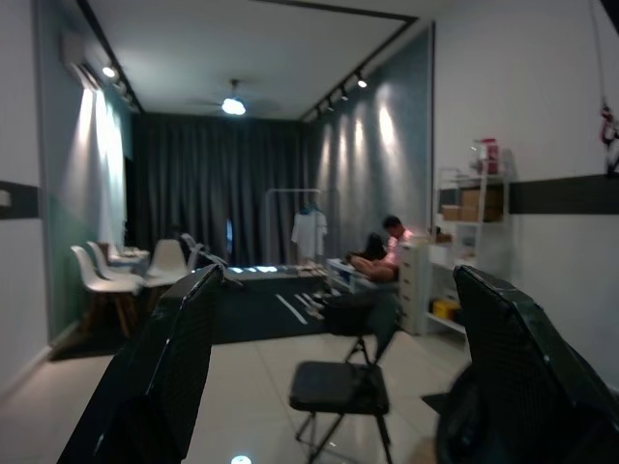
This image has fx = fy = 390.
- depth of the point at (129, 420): 0.063m
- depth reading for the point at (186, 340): 0.080m
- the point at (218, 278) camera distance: 0.106m
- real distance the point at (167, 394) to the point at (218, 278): 0.041m
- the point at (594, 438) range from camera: 0.063m
